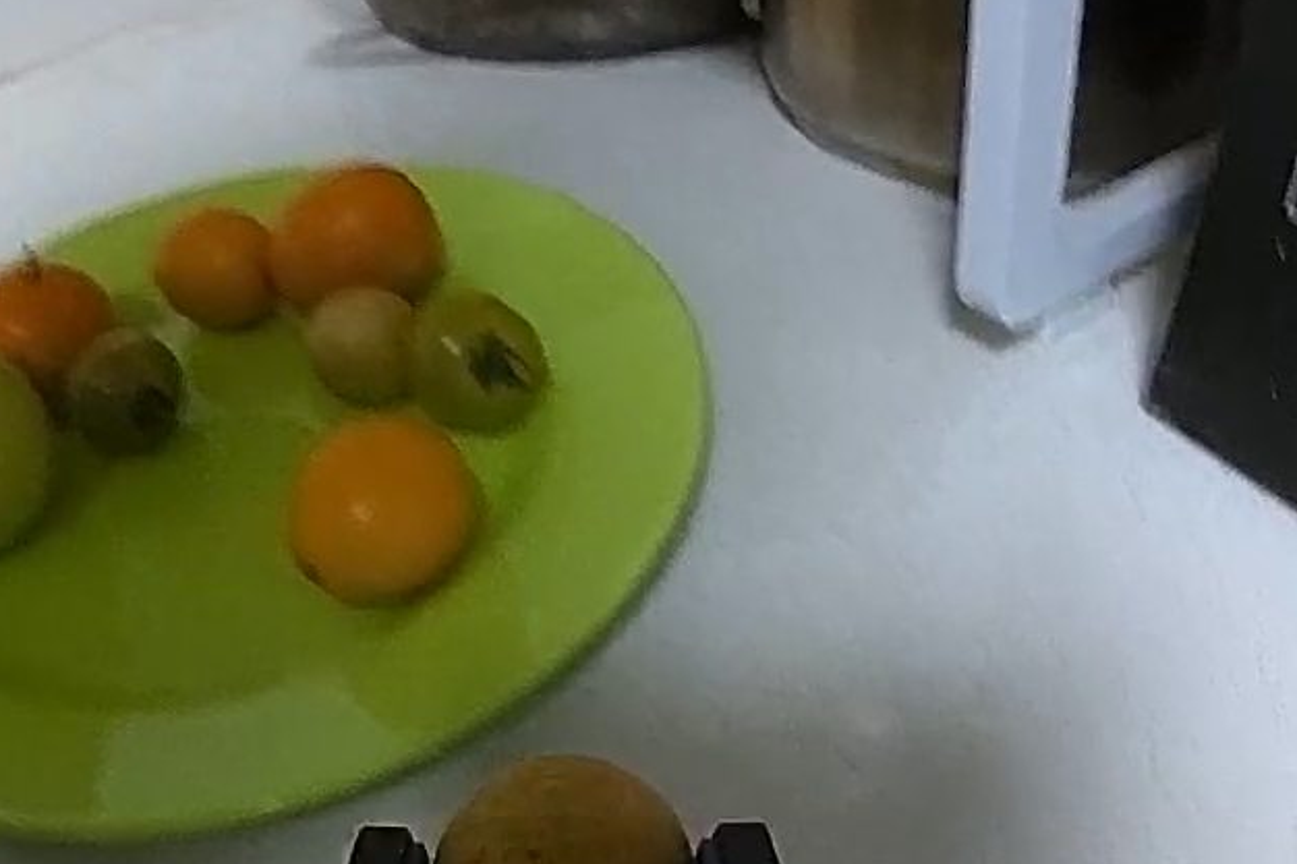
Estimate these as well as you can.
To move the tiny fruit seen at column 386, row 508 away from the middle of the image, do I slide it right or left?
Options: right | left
left

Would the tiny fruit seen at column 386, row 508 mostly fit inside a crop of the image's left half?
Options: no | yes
yes

